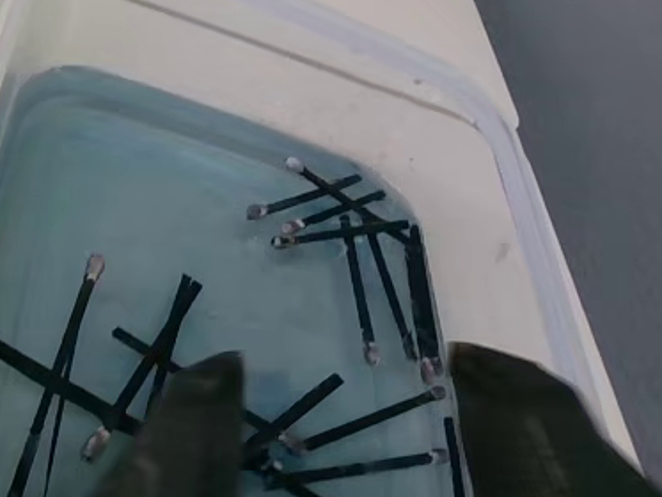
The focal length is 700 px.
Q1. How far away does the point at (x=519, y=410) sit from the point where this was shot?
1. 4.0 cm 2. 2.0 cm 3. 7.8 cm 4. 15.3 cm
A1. 3

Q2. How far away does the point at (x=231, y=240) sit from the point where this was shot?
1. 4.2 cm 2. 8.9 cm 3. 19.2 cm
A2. 3

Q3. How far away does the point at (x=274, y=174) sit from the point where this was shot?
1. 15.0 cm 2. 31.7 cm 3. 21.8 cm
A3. 3

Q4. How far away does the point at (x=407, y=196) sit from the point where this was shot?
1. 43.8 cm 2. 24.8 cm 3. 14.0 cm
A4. 2

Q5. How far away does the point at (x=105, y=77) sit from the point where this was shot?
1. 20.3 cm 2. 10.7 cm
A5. 1

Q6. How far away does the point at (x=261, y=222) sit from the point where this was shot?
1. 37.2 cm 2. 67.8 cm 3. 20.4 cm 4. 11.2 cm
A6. 3

